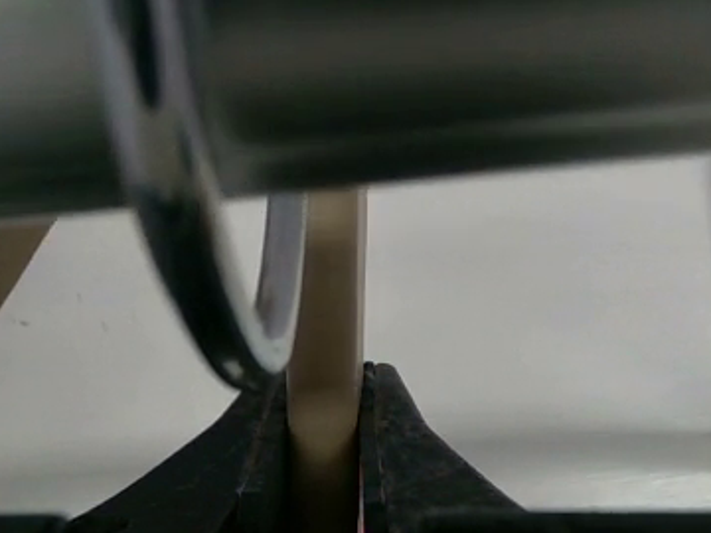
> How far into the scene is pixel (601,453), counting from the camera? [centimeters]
It's about 45.3 cm away.
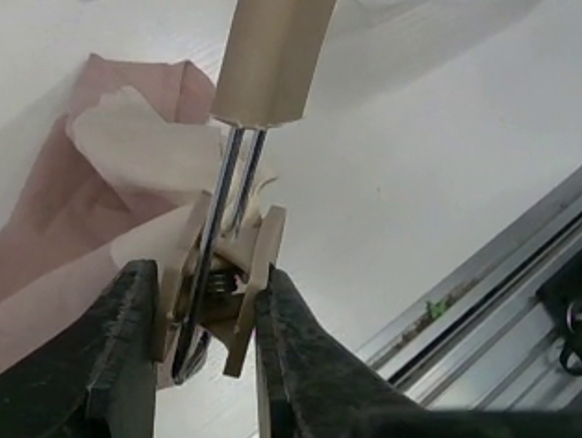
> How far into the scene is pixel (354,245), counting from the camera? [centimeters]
It's about 49.4 cm away.
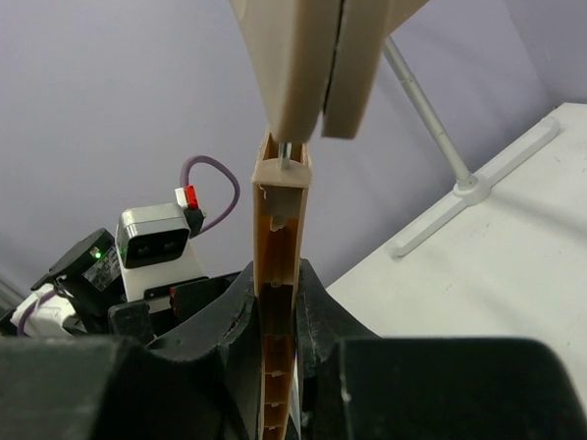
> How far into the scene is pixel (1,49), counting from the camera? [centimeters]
It's about 59.0 cm away.
